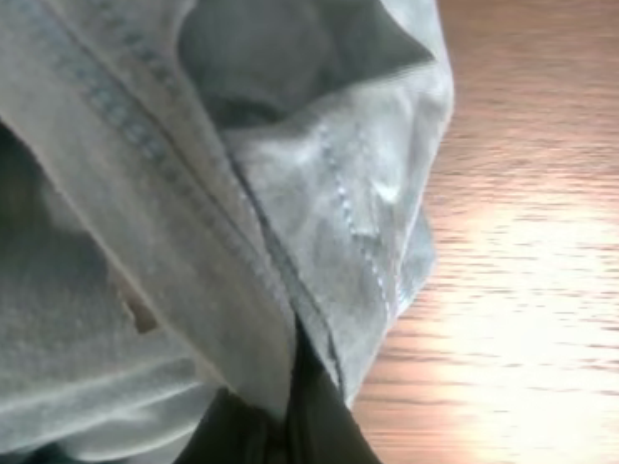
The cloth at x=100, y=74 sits 2.5 in from the gripper's fingertips.
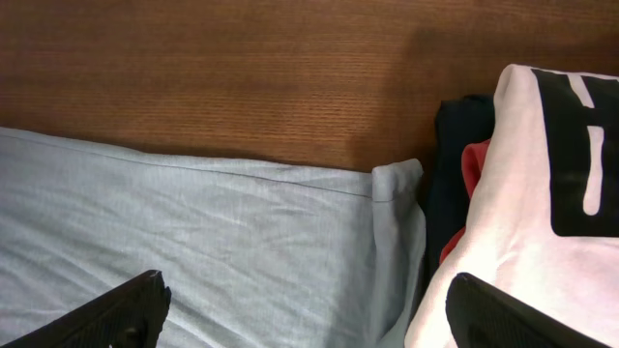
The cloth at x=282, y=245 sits 4.7 in from the gripper's fingertips.
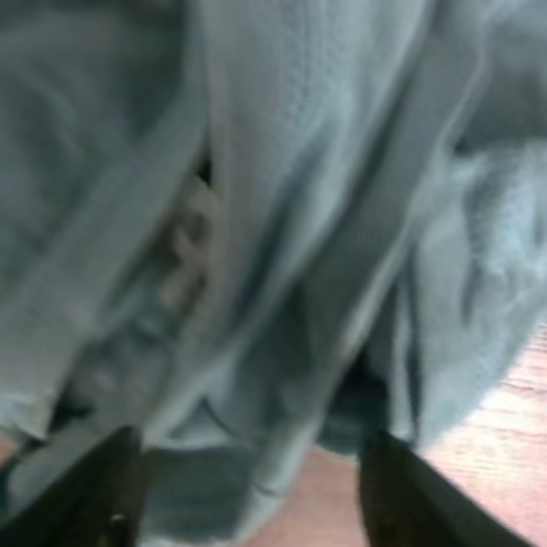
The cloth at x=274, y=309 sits 1.1 in from the gripper's fingertips.
